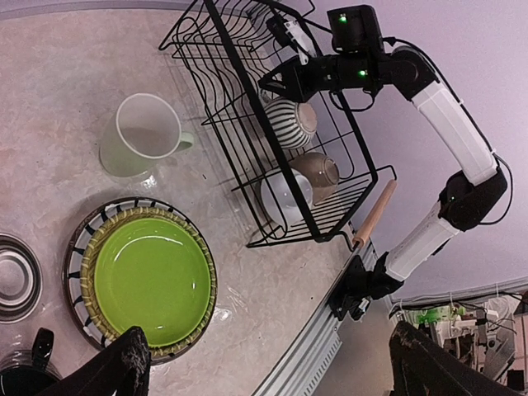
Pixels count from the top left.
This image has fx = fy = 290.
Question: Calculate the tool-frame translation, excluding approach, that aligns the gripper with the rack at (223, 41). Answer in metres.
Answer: Move 0.054 metres to the left and 0.122 metres up.

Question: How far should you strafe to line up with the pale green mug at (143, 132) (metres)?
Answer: Looks like 0.156 metres to the left.

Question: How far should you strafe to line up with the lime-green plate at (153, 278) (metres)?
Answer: Looks like 0.133 metres to the left.

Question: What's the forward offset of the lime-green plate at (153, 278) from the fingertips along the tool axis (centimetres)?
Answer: Estimated 18.5 centimetres.

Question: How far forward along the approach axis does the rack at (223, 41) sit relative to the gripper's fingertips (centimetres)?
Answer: Something like 33.9 centimetres.

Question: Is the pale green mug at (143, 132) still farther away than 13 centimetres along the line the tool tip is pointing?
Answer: Yes

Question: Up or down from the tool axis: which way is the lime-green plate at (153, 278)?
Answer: You'd move down.

